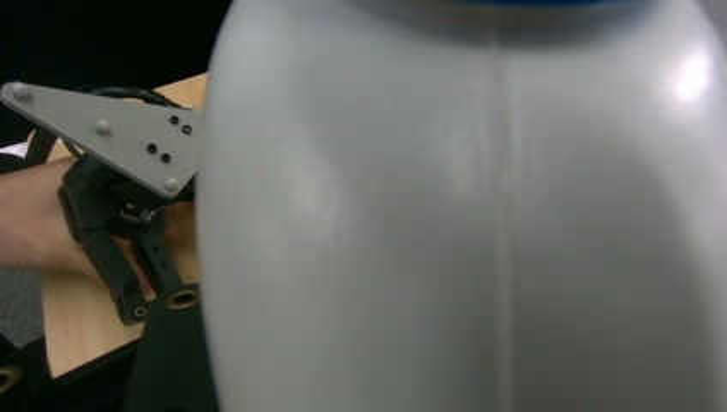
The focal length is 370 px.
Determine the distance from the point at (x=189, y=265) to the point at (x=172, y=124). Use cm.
Estimated: 13.5 cm.
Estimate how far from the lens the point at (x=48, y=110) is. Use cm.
I'd say 15.3 cm.
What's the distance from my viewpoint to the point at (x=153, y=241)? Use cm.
Its depth is about 21.6 cm.
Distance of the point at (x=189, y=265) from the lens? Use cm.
It's 28.4 cm away.
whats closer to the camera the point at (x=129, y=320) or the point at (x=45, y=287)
the point at (x=129, y=320)
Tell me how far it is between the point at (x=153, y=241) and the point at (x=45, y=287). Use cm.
approx 12.9 cm
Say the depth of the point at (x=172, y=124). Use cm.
18.6 cm from the camera.
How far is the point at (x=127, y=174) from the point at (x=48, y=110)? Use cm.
Approximately 3.7 cm.
